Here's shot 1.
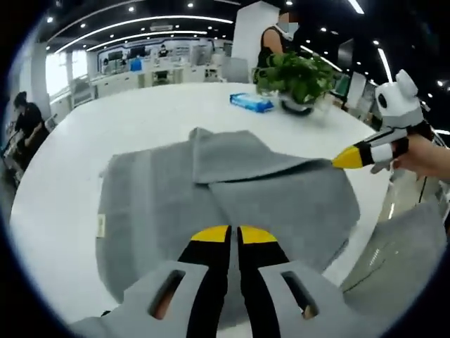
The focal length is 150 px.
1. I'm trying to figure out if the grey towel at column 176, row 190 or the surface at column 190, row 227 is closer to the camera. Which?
the surface at column 190, row 227
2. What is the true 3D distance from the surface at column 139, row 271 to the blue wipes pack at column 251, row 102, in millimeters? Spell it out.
five hundred ninety-nine millimetres
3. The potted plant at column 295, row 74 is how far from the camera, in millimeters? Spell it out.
four hundred eighty-one millimetres
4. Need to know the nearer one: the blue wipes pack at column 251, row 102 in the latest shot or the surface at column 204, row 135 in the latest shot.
the surface at column 204, row 135 in the latest shot
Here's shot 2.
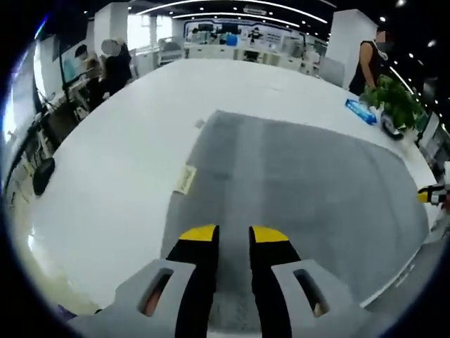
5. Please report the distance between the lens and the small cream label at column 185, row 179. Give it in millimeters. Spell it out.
one hundred seventy-eight millimetres
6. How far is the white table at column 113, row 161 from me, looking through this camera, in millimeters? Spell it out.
one hundred eighty-six millimetres
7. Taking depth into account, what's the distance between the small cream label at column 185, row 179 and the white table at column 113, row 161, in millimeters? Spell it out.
one hundred thirty-six millimetres
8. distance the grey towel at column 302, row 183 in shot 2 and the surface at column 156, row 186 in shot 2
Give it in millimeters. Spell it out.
one hundred ninety millimetres
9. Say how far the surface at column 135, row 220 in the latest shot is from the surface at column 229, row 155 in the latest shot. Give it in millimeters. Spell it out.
one hundred fifty-two millimetres
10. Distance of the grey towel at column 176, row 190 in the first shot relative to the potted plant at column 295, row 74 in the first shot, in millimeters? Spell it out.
five hundred eighty-seven millimetres
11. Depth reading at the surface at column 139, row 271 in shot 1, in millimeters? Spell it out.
one hundred fourteen millimetres
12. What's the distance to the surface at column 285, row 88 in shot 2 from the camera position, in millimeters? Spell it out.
four hundred eighty-three millimetres
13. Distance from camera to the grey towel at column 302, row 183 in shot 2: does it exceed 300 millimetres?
no
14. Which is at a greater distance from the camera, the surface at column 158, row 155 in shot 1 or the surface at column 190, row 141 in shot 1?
the surface at column 190, row 141 in shot 1
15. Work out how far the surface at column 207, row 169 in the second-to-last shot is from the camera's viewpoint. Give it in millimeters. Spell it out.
two hundred fifty-seven millimetres
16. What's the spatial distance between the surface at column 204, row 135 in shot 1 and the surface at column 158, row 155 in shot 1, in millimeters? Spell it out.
one hundred fourteen millimetres
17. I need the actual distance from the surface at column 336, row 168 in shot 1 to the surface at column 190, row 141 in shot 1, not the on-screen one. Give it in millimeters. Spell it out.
two hundred ninety-eight millimetres
